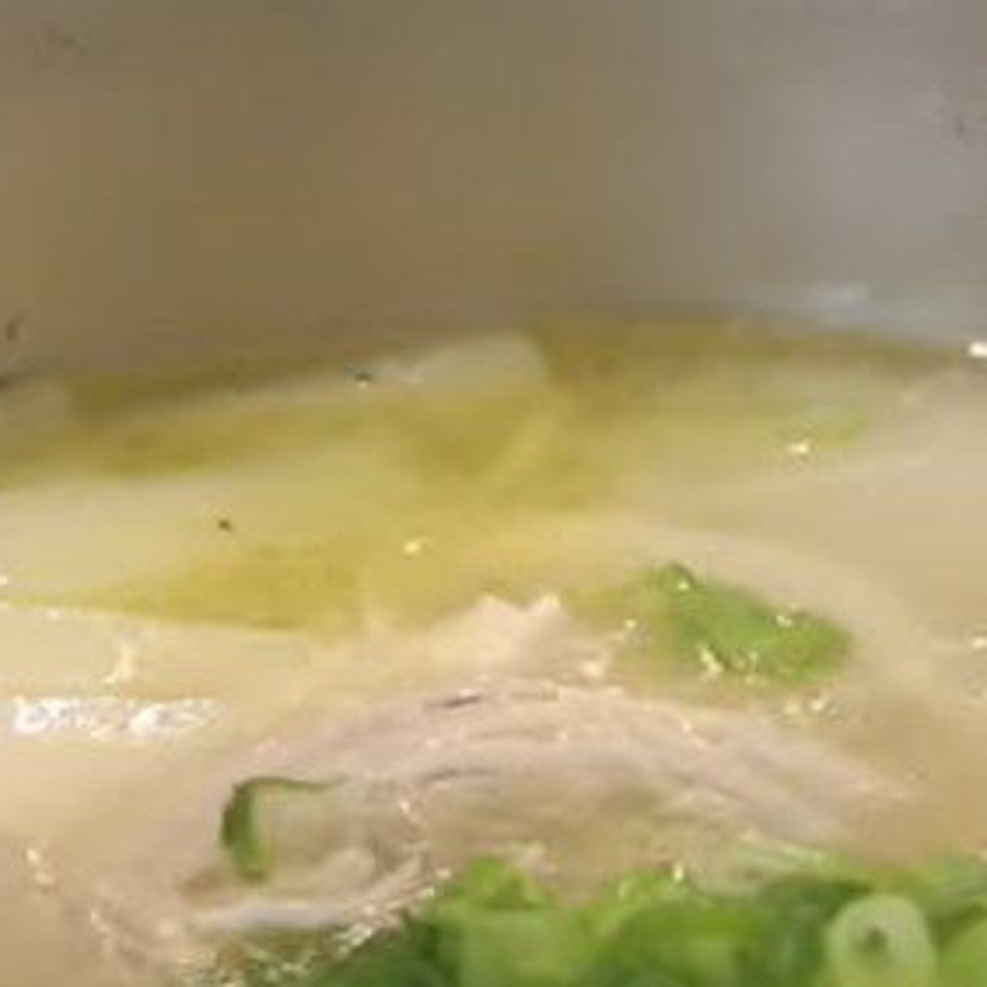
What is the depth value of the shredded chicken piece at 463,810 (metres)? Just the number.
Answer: 0.456
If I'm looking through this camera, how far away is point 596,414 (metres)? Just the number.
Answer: 0.528
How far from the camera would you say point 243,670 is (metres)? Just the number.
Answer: 0.488
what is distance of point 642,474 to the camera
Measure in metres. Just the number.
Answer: 0.521
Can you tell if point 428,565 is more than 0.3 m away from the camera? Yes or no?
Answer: yes
